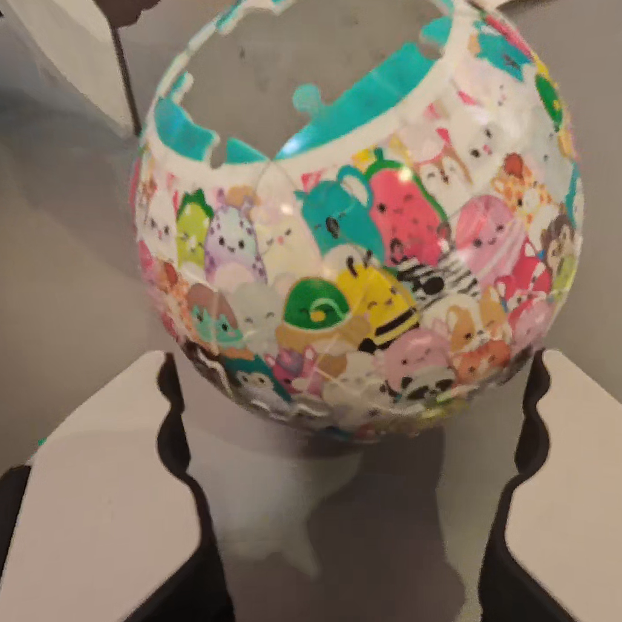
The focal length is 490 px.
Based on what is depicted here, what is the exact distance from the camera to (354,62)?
10.0cm

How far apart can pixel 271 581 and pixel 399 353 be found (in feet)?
0.405

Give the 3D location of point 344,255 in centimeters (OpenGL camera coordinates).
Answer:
(0.7, 0.9, -9.3)

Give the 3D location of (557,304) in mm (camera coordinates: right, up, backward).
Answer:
(59, 1, -111)

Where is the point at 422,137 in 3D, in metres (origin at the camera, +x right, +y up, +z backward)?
(0.021, 0.030, -0.093)

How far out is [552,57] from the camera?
0.934 feet

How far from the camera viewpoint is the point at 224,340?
0.109 metres

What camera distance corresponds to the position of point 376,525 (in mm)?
176

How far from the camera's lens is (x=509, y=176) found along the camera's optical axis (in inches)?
3.77

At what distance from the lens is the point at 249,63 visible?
0.108 meters

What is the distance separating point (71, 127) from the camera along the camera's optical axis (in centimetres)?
30.9

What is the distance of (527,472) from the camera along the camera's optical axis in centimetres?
9.2

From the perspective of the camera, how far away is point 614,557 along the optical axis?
61 millimetres
